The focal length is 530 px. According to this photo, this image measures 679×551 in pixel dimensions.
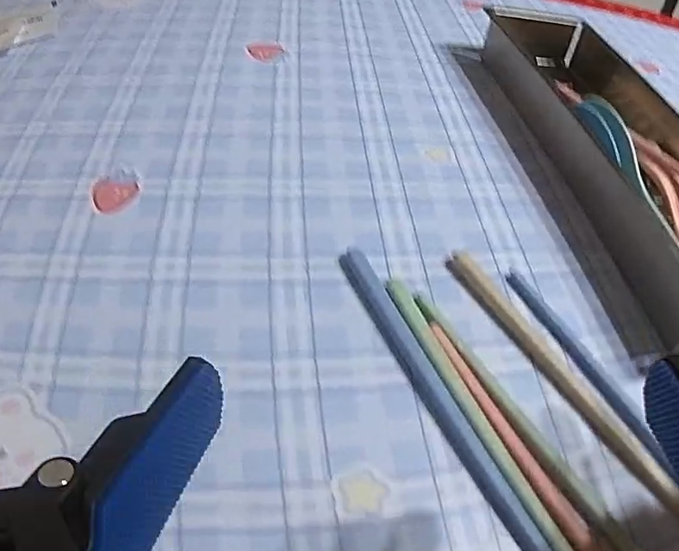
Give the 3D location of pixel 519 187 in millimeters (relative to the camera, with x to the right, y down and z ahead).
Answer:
(98, -48, 278)

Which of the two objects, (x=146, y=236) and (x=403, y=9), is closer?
(x=146, y=236)

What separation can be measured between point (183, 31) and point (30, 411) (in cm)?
29.4

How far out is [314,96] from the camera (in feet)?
1.023

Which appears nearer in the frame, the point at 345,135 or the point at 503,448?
the point at 503,448

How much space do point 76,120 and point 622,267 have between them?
1.031ft

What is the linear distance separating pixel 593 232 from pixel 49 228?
0.906ft

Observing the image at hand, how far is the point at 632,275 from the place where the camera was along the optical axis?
0.767 feet

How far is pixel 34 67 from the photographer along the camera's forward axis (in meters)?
0.311

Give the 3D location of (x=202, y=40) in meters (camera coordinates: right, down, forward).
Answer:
(-0.105, -0.165, 0.348)

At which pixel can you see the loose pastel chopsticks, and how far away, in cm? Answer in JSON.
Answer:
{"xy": [503, 439], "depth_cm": 18.3}

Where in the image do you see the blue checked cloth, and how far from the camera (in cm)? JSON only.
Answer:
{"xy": [133, 112], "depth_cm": 28.6}

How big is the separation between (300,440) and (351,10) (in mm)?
356

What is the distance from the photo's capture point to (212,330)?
204mm

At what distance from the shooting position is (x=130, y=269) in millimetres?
218

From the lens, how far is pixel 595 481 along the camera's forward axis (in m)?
0.173

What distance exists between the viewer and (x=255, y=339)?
0.668 ft

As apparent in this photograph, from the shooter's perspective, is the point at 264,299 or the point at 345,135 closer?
the point at 264,299

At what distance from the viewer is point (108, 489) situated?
2.92 inches
